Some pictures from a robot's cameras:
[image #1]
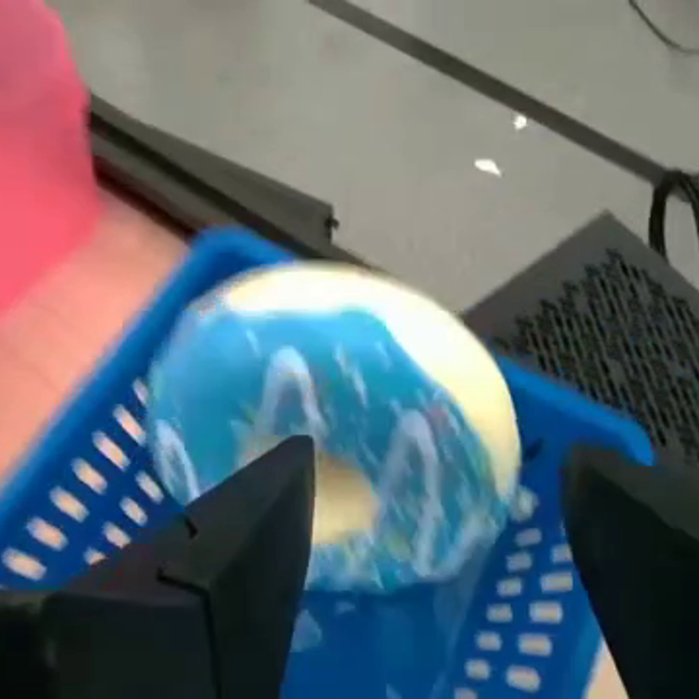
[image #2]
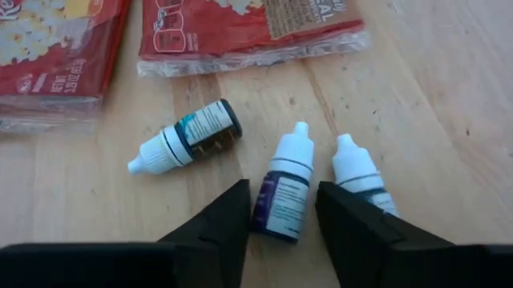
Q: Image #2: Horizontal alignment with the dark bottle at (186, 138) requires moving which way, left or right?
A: Left.
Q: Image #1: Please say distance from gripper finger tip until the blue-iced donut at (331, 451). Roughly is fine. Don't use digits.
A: Twenty-three millimetres.
